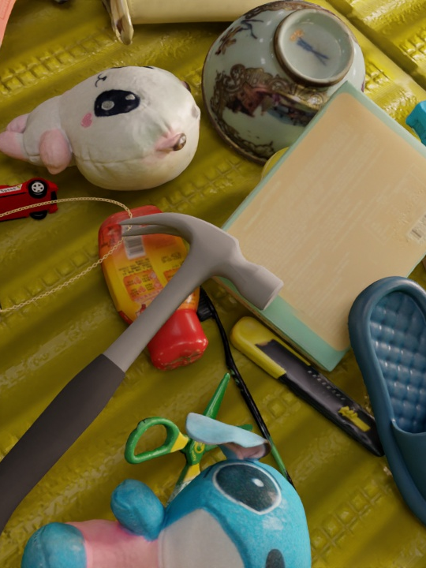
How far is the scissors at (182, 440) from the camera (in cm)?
54.0
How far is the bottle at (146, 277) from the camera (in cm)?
59.4
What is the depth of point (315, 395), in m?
0.584
